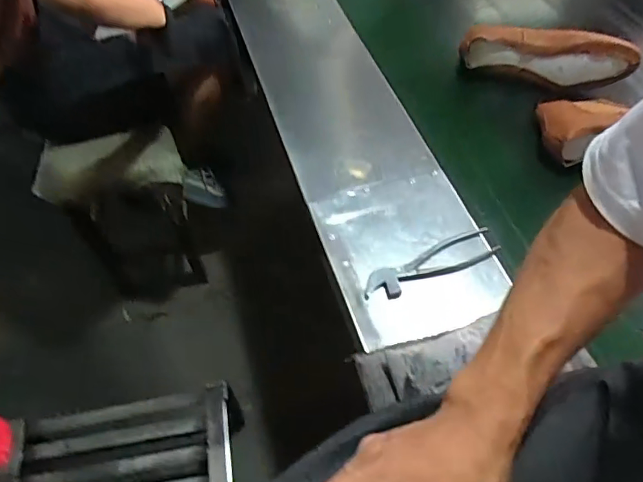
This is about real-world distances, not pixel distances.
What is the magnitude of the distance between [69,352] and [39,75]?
73.4 centimetres

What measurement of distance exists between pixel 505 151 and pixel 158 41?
27.98 inches

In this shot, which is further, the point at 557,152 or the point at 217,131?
the point at 217,131

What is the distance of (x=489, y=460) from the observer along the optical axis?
340 mm

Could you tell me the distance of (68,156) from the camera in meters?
1.026

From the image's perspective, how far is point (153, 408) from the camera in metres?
1.068

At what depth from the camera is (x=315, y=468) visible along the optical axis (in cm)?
51.2

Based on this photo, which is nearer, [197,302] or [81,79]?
[81,79]

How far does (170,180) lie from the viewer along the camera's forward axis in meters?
1.126

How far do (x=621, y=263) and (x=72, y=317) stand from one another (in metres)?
1.393

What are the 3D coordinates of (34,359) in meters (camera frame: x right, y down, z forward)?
(-0.775, 0.319, 1.363)

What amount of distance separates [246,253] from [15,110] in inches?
28.37

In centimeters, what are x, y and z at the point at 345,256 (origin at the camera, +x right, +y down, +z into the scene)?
(3.3, 2.2, 72.4)

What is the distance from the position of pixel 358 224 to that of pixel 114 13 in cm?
52.7

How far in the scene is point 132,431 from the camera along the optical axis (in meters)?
1.045

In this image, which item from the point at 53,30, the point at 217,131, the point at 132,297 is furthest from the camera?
the point at 132,297

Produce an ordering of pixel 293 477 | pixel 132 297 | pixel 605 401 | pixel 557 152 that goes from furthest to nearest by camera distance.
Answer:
1. pixel 132 297
2. pixel 557 152
3. pixel 293 477
4. pixel 605 401

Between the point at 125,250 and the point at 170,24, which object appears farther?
the point at 125,250

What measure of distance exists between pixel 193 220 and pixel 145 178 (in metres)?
0.401

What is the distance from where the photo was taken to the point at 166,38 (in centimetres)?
103.7

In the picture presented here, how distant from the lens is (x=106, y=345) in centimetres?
141.3

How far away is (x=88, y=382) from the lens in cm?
140.8

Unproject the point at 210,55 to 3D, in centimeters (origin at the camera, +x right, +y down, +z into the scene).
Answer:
(-24.8, -41.5, 113.6)
